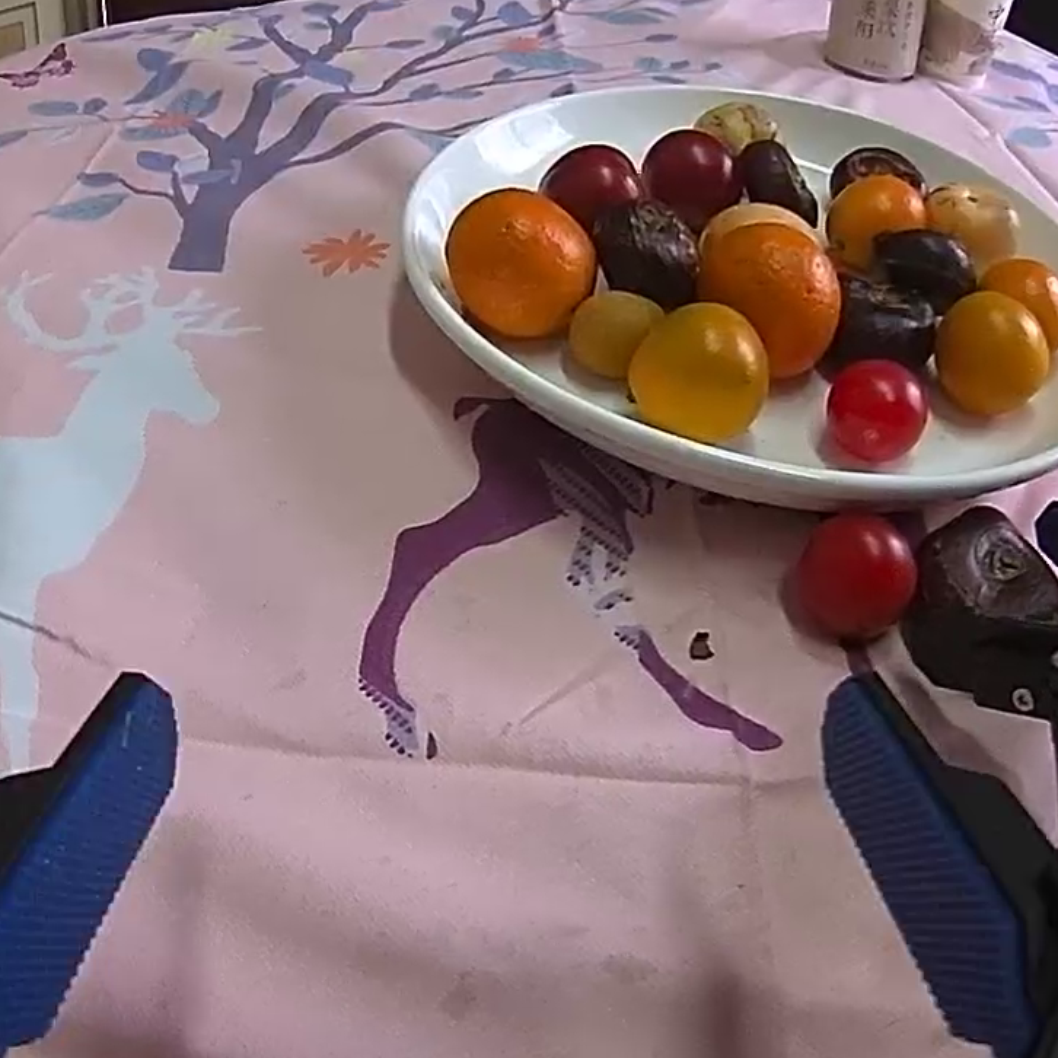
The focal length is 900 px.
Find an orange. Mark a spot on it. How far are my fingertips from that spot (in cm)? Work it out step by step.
Where the fingertips would meet: at (495, 680), depth: about 13.1 cm
Orange: at (522, 260), depth: about 25.5 cm
Forward = object depth - fingertip depth = 25.5 - 13.1 = 12.4 cm
Right of the fingertips: about 0.8 cm
Down from the fingertips: about -8.9 cm
Straight-line distance = sqrt(forward^2 + right^2 + down^2) = sqrt(12.4^2 + 0.8^2 + (-8.9)^2) = 15.3 cm
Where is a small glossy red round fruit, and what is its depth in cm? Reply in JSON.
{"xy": [878, 411], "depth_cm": 22.8}
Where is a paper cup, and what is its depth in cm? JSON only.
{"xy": [966, 16], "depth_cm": 49.3}
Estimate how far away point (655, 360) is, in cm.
23.1
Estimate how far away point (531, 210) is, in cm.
26.0
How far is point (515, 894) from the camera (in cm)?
15.8
